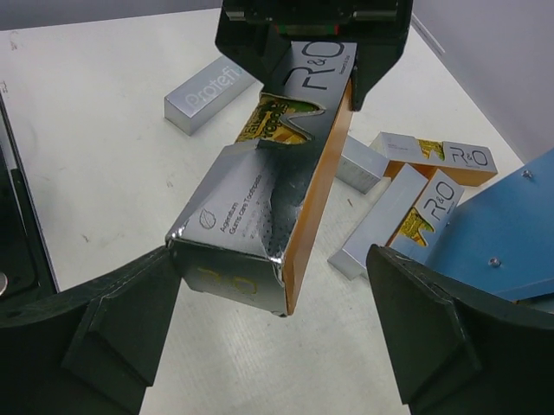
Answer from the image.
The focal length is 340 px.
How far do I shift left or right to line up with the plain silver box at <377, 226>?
right: 0.123 m
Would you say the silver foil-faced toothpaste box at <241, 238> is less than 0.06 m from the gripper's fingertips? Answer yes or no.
yes
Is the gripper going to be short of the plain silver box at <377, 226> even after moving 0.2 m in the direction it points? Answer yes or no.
no
